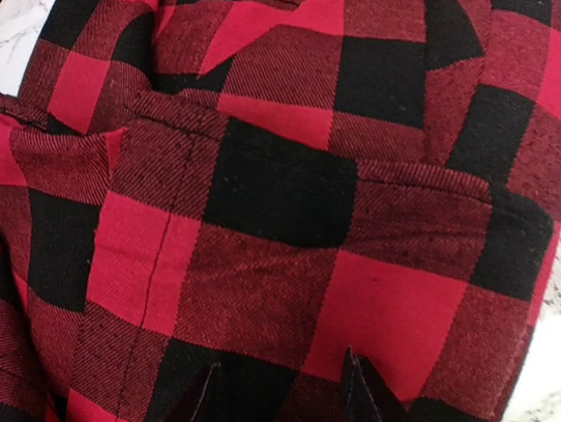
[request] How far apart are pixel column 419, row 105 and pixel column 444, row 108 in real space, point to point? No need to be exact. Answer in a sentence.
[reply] Pixel column 419, row 105 and pixel column 444, row 108 are 9 millimeters apart.
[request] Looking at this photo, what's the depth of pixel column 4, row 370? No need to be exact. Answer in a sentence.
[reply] From the viewpoint of this photo, pixel column 4, row 370 is 92 millimeters away.
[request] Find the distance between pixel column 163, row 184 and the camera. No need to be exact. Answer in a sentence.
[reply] From where the picture was taken, pixel column 163, row 184 is about 94 millimeters away.
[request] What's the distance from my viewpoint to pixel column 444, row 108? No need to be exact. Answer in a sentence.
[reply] The estimated depth of pixel column 444, row 108 from the camera is 110 millimeters.
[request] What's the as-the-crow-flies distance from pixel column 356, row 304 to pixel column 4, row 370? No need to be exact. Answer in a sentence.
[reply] Taking depth into account, pixel column 356, row 304 and pixel column 4, row 370 are 123 millimeters apart.
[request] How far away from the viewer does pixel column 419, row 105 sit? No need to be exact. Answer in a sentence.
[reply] Pixel column 419, row 105 lies at roughly 111 millimeters from the camera.
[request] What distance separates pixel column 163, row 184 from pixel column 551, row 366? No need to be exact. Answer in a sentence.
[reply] distance from pixel column 163, row 184 to pixel column 551, row 366 is roughly 150 millimeters
